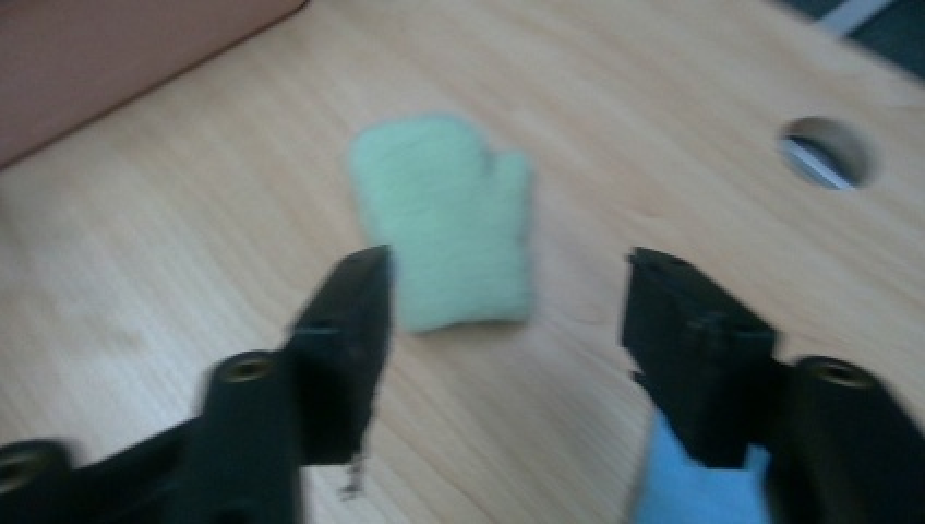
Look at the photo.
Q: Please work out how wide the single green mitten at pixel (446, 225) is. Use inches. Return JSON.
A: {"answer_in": 3.1}
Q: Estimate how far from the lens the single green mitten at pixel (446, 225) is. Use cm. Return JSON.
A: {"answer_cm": 21.8}
